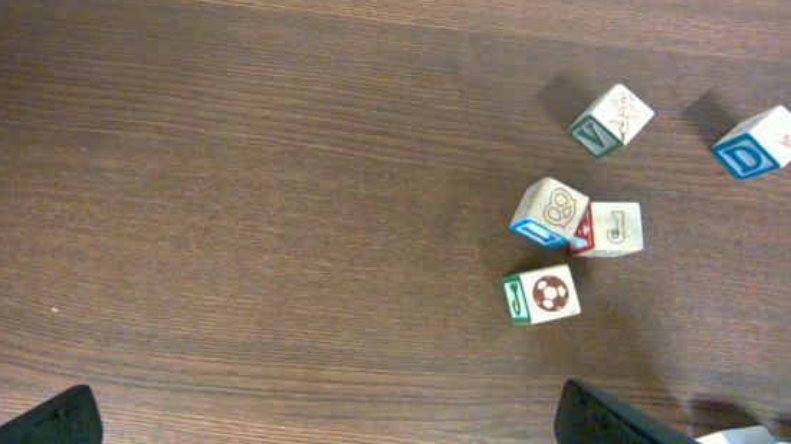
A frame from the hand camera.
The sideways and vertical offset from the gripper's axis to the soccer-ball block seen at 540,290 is 12 centimeters right and 7 centimeters down.
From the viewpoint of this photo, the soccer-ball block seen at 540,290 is 27 centimeters away.
